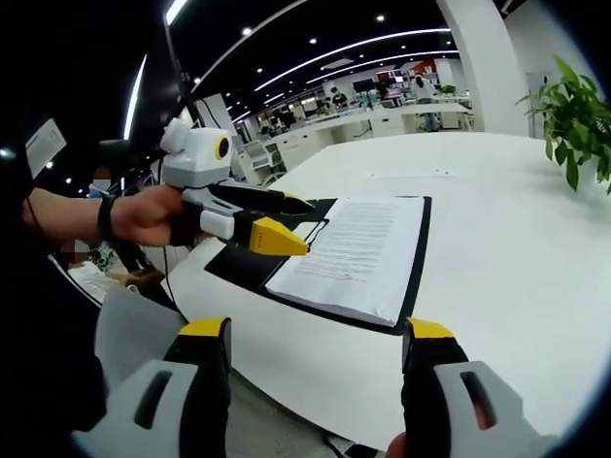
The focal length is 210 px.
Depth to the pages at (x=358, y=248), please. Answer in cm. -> About 33.2 centimeters.
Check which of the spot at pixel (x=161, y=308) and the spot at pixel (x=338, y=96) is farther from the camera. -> The spot at pixel (x=338, y=96).
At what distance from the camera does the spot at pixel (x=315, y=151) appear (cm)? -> About 267.5 centimeters.
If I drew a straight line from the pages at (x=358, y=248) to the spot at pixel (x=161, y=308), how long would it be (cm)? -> About 43.4 centimeters.
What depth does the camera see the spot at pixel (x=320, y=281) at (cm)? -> About 30.0 centimeters.
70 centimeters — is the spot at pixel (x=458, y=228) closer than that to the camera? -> Yes.
